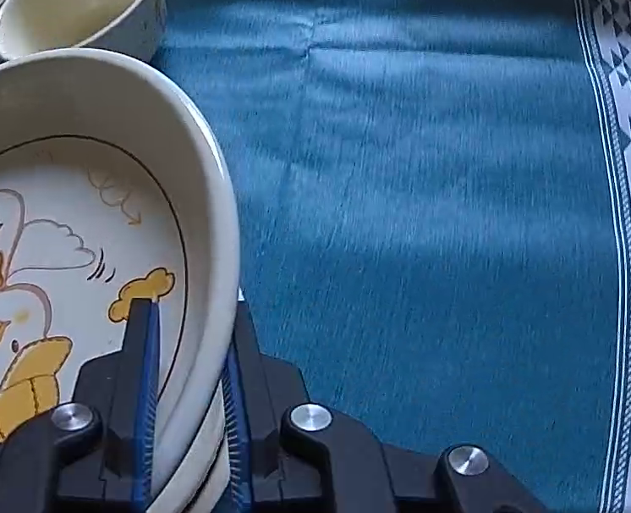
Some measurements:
Depth reading at the spot at column 436, row 200? Don't use digits. Two hundred thirty-seven millimetres
Farther one, the point at column 106, row 390 or the point at column 237, row 115? The point at column 237, row 115
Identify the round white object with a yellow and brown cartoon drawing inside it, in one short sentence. It is a bowl or deep dish with a cartoon design.
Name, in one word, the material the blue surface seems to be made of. Fabric
Estimate the camera's range to the point at column 71, row 454. Don't use digits. Seventy-one millimetres
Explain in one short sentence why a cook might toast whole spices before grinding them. Toasting releases their aromatic oils and deepens their flavor.
Hey, which is nearer the camera, the point at column 310, row 300 or the point at column 85, row 36? The point at column 310, row 300
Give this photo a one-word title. Grasp
